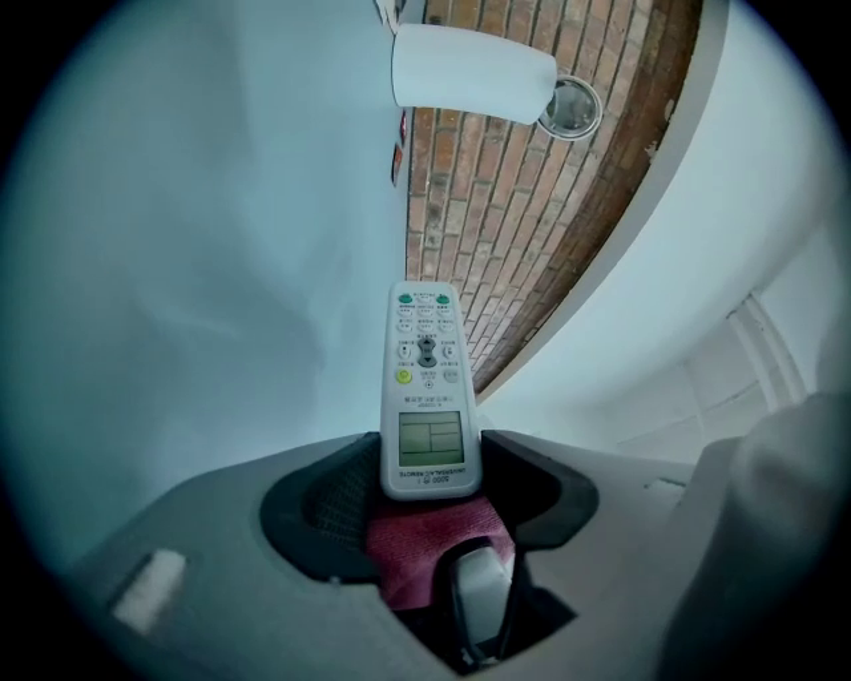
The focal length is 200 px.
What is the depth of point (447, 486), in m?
0.076
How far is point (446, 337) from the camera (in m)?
0.106
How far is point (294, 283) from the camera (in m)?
0.112
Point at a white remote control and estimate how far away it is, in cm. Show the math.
Position in the image: (427, 385)
Endpoints: (383, 391), (472, 391)
Apparent size = 472 - 383 = 89 px
Physical size ~ 4.4 cm
Depth = focal length * physical size / apparent size = 200 * 4.4 / 89 = 9.9 cm
